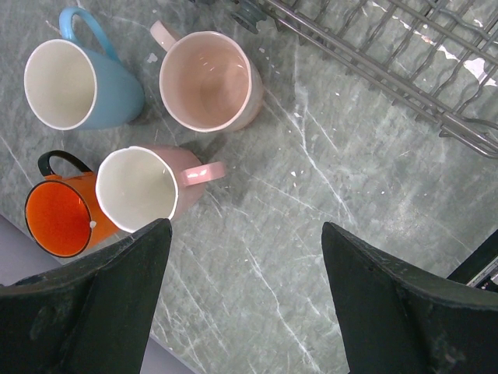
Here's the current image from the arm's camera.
Would you say the light blue mug at <78, 87> is wider than 0.07 meters?
Yes.

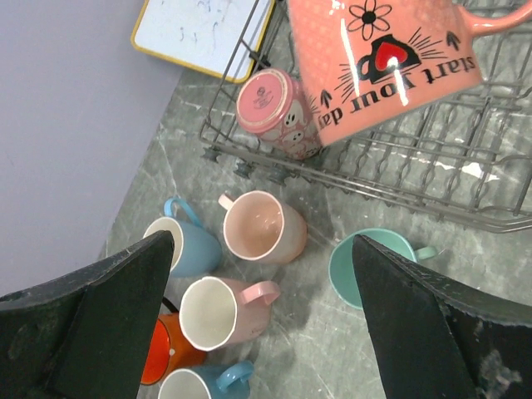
Would you say the pale pink mug at <224, 312> is wider than 0.098 meters?
No.

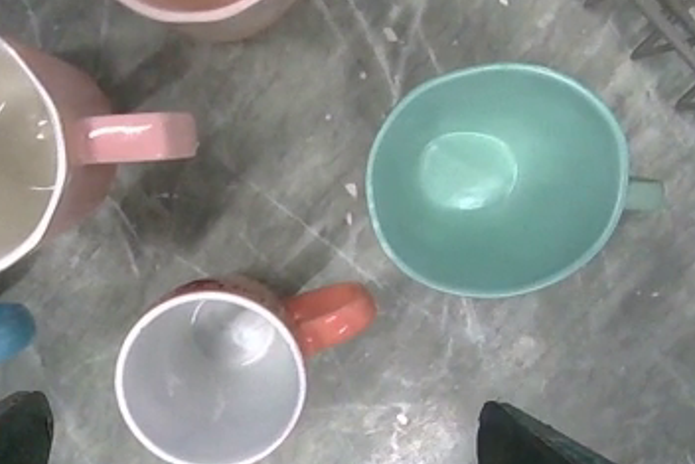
Would you say the teal mug at <500, 184> is wider than 0.2 meters?
No.

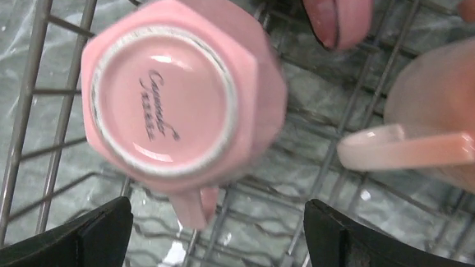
Would you say the pink mug at <184, 84> is wider than 0.05 meters?
Yes.

